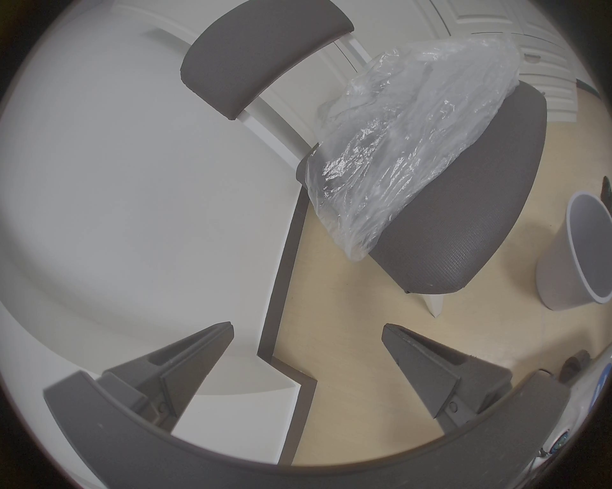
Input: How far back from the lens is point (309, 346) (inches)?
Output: Depth: 24.2 in.
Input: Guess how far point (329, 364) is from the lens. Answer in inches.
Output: Roughly 20.7 in from the viewpoint.
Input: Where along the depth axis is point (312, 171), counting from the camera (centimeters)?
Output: 14.7 cm from the camera.
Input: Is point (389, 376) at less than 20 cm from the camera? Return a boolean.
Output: False
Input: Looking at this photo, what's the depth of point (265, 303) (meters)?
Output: 0.738 m.
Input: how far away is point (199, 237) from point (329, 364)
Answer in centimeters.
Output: Approximately 68.4 cm.
